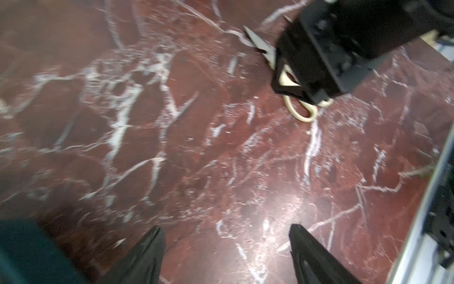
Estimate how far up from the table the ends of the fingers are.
I'd estimate 12.5 cm.
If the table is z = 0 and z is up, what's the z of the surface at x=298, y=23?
Its height is 14.8 cm.
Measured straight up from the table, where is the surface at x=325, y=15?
Its height is 15.0 cm.
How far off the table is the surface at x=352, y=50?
Its height is 14.5 cm.
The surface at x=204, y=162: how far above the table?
Its height is 0.0 cm.
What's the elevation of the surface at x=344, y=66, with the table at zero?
Its height is 14.2 cm.
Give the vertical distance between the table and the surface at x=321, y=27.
Its height is 14.8 cm.
